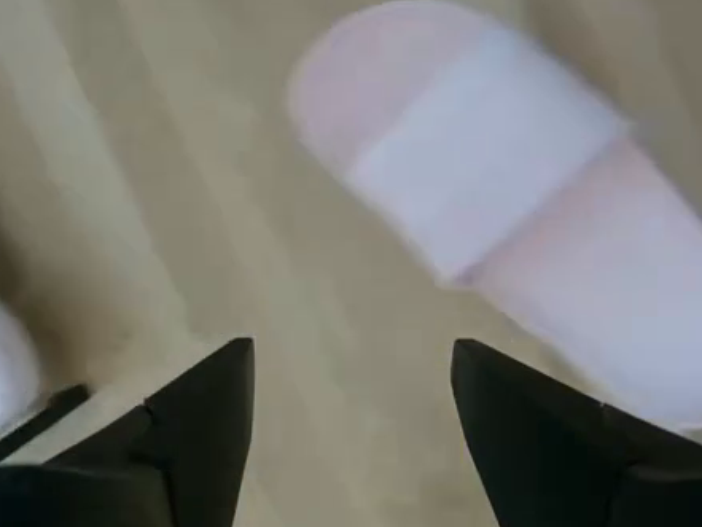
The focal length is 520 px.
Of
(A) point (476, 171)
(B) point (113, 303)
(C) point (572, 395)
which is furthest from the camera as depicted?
(B) point (113, 303)

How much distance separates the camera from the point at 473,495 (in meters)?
0.304

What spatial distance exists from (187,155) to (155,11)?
8.1 centimetres

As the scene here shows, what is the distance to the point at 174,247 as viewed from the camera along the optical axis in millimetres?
311

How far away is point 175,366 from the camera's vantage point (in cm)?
32.8

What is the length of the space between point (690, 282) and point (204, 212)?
0.257 m

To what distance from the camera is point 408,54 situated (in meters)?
0.260

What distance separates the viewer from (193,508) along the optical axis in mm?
65

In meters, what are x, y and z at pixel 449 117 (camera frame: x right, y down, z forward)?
(0.041, -0.062, 0.223)

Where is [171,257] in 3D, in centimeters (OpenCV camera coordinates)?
(-11.2, -0.4, 31.2)

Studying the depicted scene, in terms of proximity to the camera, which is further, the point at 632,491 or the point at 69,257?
the point at 69,257

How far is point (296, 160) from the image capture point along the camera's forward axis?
0.285 metres

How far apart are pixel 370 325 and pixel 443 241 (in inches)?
3.40

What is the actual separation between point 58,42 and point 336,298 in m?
0.229

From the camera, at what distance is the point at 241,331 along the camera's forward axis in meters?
0.313

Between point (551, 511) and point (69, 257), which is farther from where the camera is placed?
point (69, 257)

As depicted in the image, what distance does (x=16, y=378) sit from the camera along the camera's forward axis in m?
0.265

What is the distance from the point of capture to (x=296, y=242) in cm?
29.4

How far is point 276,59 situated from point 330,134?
50mm

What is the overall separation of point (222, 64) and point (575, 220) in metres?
0.204

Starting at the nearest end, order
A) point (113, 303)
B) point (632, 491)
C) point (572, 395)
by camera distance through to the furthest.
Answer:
1. point (632, 491)
2. point (572, 395)
3. point (113, 303)

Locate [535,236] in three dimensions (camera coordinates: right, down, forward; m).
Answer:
(0.093, -0.014, 0.269)

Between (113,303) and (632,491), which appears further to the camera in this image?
(113,303)
